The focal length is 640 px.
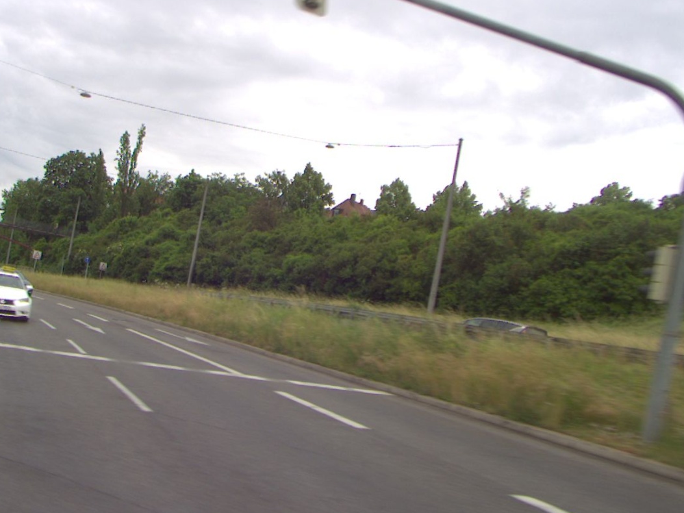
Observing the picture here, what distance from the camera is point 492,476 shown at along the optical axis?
773 centimetres

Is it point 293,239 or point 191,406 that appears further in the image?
point 293,239

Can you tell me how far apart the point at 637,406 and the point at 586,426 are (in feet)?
3.09

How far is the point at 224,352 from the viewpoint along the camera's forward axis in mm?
18904

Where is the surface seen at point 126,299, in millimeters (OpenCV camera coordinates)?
(-12058, 2257, 34585)

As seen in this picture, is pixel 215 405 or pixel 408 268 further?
pixel 408 268

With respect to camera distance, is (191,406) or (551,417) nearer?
(191,406)

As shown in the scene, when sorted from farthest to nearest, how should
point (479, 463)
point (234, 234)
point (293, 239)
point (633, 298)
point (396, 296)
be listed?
1. point (234, 234)
2. point (293, 239)
3. point (396, 296)
4. point (633, 298)
5. point (479, 463)

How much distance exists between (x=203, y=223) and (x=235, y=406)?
69.7 m

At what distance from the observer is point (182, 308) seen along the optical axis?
29734 millimetres

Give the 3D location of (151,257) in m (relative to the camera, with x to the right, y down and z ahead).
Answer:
(-21.80, -0.02, 71.38)

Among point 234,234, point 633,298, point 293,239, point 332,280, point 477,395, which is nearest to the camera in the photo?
point 477,395

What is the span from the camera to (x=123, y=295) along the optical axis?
36.5 metres

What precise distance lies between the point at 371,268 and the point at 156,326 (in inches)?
908

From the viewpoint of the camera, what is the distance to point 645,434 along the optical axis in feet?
34.5

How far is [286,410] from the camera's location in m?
10.4

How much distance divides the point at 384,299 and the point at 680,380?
34.2 m

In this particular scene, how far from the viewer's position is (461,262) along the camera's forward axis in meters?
40.5

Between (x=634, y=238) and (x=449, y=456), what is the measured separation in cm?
3055

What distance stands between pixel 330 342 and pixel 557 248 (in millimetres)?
21713

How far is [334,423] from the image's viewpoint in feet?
32.1

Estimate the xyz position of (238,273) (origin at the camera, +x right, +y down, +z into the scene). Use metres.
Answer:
(-9.41, 1.39, 57.17)

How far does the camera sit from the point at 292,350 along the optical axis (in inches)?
786
